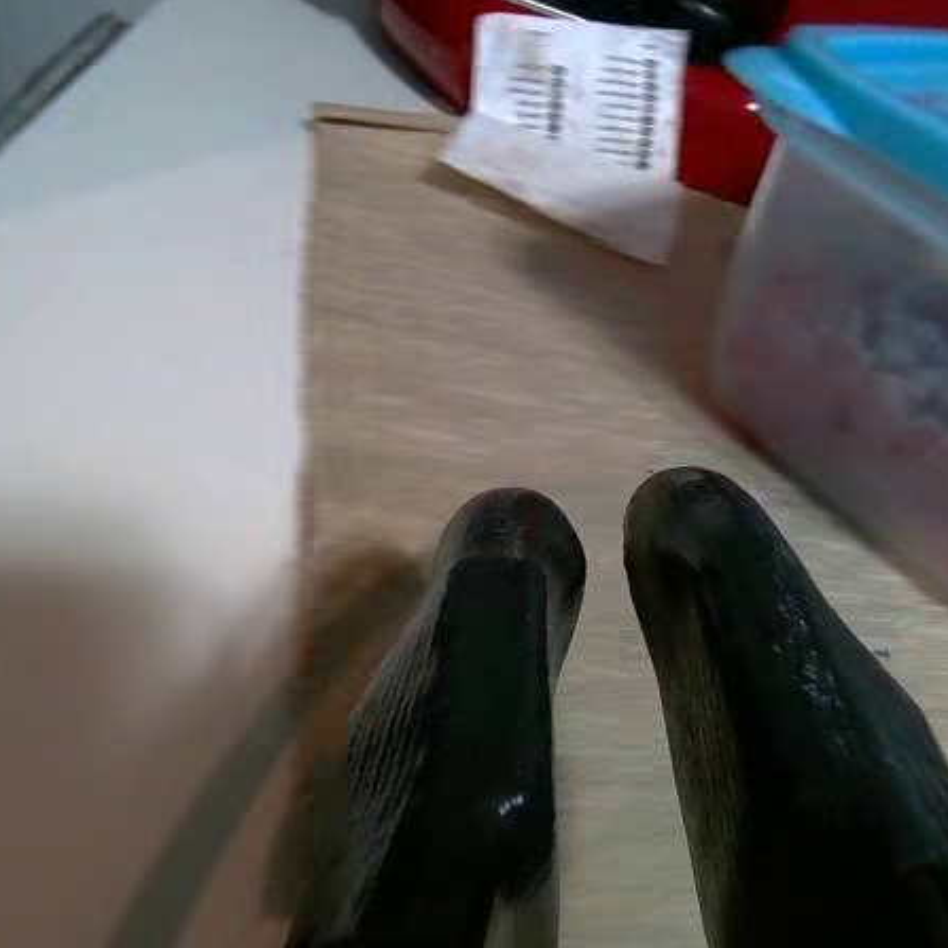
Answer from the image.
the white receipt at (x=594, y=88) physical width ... 4.0cm.
